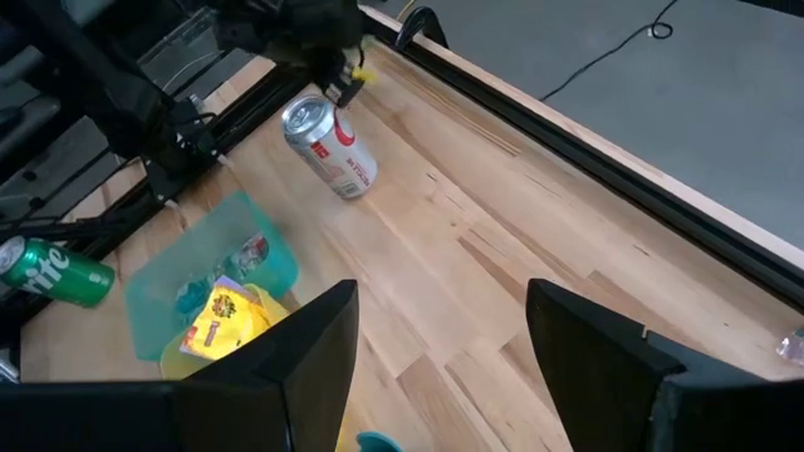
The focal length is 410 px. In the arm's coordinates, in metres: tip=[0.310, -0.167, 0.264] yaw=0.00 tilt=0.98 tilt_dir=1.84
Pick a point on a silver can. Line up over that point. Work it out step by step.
Silver can: pixel (319, 133)
Going straight down, the gripper lands at: (549, 421)
Gap right in the image ≈ -0.168 m
Gap up in the image ≈ 0.262 m
Image right, in the arm's axes = (cos(yaw), sin(yaw)) = (cos(0.00), sin(0.00)) = (1.000, 0.000)
Image up, in the arm's axes = (-sin(yaw), cos(yaw)) = (0.000, 1.000)
Move = gap right · image right + gap up · image up = -0.168 · (1.000, 0.000) + 0.262 · (0.000, 1.000) = (-0.168, 0.262) m
Target = tip + move = (0.310, -0.167) + (-0.168, 0.262) = (0.142, 0.095) m
Distance to move = √((-0.168)² + 0.262²) = 0.311 m
Lined up to begin with (within 0.02 m)? 0.311 ≥ 0.02, so no
